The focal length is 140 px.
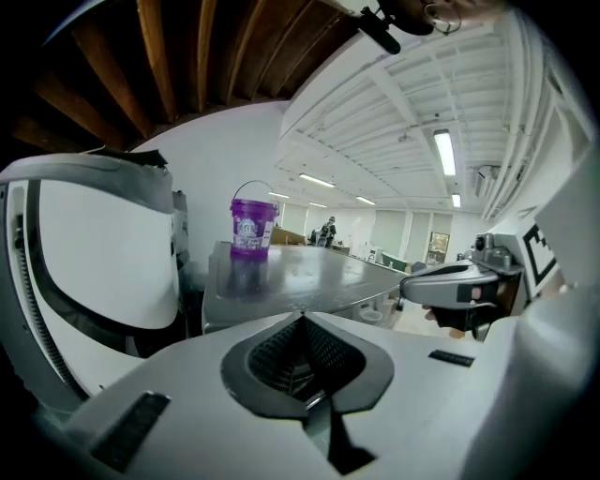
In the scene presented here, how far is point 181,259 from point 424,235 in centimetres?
636.8

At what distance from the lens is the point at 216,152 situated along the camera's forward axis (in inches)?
45.73

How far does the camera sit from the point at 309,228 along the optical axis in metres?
5.877

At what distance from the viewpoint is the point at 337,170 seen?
3415mm

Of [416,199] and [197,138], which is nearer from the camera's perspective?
[197,138]

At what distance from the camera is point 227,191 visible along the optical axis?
1334 millimetres

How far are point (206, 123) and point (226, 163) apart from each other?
1.584ft

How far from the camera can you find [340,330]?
0.072m

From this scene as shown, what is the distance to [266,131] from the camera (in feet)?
4.600

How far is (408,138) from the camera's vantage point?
131.6 centimetres

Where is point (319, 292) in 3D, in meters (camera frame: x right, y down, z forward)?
(0.037, 0.098, 0.256)

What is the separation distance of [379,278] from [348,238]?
5902 mm

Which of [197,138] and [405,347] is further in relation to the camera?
[197,138]

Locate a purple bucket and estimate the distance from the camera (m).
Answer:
[254,225], 0.419 m

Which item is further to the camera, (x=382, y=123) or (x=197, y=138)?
(x=382, y=123)

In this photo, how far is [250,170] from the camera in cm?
142.0

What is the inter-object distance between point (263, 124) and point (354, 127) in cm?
142.1

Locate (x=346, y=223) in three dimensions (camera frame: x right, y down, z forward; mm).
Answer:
(2020, -709, 5933)
